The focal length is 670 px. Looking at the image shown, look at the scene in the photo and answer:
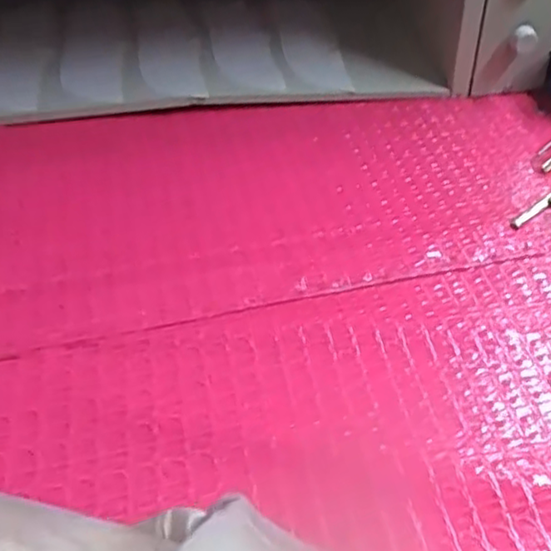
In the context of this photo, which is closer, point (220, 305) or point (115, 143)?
point (220, 305)

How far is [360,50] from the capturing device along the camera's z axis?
103.1 cm

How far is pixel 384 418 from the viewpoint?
1.356 feet

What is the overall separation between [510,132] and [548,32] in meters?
0.11

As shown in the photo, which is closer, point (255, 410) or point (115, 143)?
point (255, 410)

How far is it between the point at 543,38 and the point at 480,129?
112 mm

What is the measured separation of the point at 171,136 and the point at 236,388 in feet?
1.10

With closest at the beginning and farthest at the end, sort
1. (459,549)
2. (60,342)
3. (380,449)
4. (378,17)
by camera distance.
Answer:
(459,549), (380,449), (60,342), (378,17)

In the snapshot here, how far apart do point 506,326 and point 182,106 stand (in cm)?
38.3

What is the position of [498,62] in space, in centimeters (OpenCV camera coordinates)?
(22.9, -22.0, 65.4)

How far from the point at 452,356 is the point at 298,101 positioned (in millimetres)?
358

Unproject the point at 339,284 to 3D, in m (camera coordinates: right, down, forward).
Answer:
(0.048, 0.006, 0.494)

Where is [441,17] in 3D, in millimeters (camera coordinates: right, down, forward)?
(269, -421, 1039)

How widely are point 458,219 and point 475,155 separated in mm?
101

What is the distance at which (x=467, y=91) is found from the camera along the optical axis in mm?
684

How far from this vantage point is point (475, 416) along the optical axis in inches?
16.21

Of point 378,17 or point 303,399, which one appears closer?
point 303,399

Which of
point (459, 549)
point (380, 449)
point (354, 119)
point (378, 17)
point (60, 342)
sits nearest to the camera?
point (459, 549)

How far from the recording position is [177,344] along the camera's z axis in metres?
0.45

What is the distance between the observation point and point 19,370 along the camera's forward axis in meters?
0.45

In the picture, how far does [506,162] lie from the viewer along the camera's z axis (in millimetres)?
603

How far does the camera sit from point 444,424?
0.41 m

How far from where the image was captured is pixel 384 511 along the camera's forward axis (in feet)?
1.22
